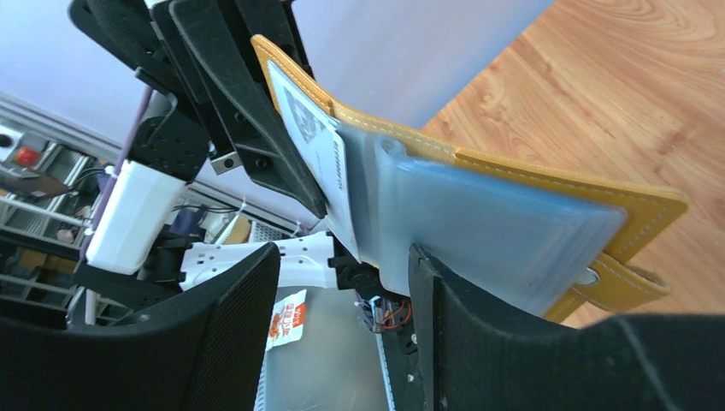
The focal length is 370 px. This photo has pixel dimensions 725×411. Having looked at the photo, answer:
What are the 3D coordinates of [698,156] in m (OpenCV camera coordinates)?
(0.320, -0.044, 0.344)

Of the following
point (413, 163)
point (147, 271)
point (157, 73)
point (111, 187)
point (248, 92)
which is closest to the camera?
point (413, 163)

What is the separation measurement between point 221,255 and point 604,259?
1.419 ft

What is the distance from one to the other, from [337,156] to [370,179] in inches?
0.57

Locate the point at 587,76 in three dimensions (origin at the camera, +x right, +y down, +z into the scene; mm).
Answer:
(294, -163, 469)

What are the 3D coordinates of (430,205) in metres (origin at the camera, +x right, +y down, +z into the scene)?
(0.024, 0.001, 0.122)

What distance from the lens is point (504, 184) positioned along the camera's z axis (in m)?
0.11

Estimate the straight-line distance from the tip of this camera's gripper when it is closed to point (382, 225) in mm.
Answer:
19

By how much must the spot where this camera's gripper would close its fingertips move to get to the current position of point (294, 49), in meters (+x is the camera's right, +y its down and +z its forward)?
(-0.027, -0.099, 0.039)

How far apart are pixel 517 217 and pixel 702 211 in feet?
1.10

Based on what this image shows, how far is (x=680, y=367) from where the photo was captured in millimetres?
31

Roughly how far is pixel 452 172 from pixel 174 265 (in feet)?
1.44

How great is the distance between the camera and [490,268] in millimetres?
132

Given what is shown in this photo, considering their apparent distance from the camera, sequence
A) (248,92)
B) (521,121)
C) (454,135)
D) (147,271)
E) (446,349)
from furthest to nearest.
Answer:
(454,135) > (521,121) > (147,271) > (248,92) > (446,349)

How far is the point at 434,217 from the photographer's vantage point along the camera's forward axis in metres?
0.12

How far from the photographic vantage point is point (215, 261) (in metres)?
0.46

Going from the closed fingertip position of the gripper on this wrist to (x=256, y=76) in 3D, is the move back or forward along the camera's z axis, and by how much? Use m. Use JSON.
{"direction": "forward", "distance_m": 0.033}

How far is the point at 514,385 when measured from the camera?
2.15 inches

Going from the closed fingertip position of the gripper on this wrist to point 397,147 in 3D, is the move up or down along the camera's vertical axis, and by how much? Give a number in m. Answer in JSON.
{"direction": "up", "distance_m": 0.037}

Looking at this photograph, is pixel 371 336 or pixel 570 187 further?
pixel 371 336

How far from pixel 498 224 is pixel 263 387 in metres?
0.79

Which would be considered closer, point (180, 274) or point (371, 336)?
point (180, 274)

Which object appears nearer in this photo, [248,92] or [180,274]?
[248,92]

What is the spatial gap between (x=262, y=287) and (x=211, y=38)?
12.6 cm

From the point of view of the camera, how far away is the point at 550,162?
46.3 centimetres

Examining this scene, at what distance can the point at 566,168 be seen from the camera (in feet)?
1.45

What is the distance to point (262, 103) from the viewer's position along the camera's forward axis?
0.18 metres
